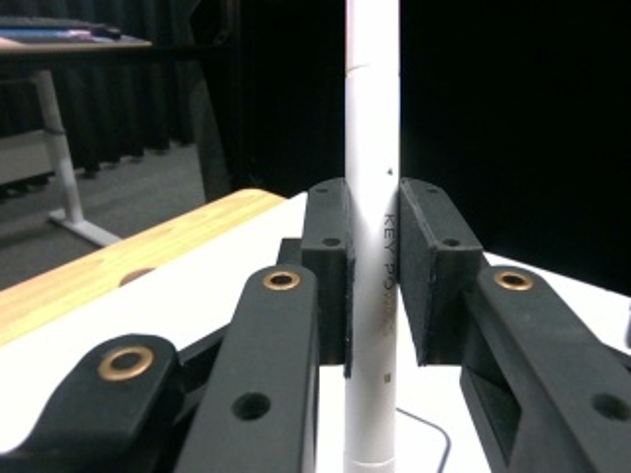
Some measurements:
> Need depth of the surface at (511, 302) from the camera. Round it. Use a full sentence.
The camera depth at the surface at (511, 302) is 0.07 m.
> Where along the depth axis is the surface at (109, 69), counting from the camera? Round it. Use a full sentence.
The range from the camera to the surface at (109, 69) is 2.15 m.
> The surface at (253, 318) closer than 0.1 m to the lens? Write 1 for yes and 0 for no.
1
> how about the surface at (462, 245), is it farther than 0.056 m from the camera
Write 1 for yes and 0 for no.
1
